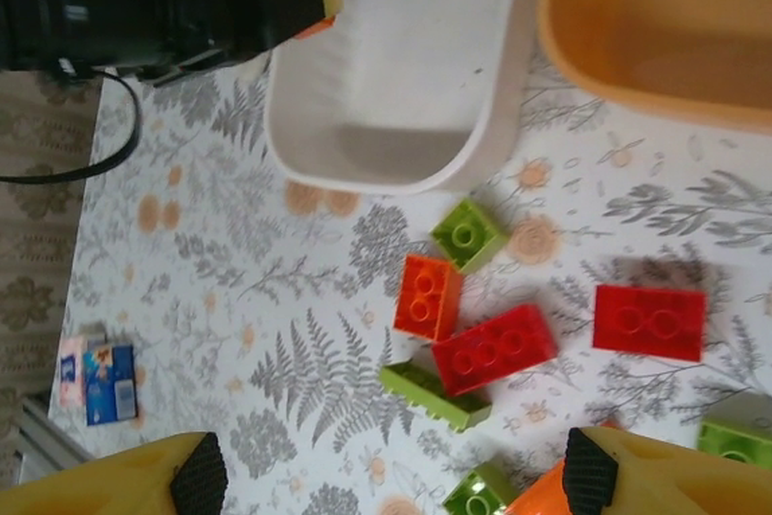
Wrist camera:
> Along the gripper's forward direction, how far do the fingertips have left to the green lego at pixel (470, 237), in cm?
~21.9 cm
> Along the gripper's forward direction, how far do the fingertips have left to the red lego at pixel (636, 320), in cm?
~14.2 cm
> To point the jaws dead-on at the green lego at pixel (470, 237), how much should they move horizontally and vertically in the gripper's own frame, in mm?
right: 49 mm, then down: 52 mm
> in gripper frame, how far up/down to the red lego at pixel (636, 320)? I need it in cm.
down: 6.3 cm
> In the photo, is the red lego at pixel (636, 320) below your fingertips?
no
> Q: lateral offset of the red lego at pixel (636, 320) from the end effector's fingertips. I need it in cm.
right: 11.9 cm
